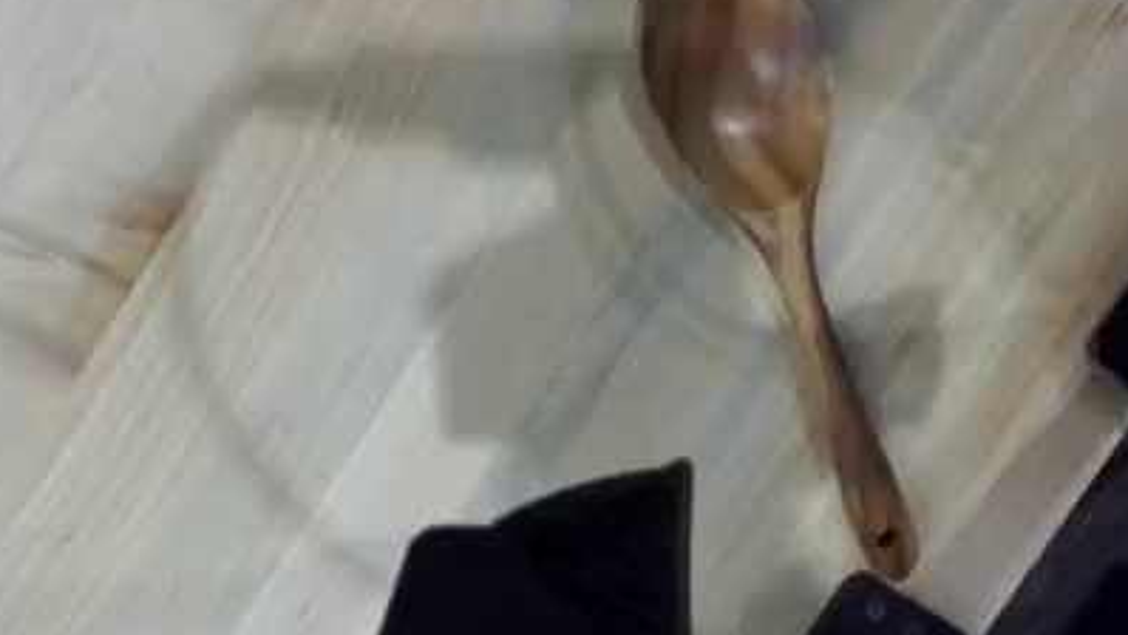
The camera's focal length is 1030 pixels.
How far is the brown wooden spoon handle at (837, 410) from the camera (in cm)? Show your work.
Real span ≈ 15.1 cm
Endpoints: (775, 235), (897, 579)
Span in the image = √((897 − 775)² + (579 − 235)²) = 365 px
Distance from the camera = focal length × real span ÷ span in the image = 1030 × 15.1 ÷ 365 = 42.6 cm
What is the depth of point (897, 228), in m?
0.409
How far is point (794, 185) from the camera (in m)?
0.377
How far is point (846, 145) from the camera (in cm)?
39.9
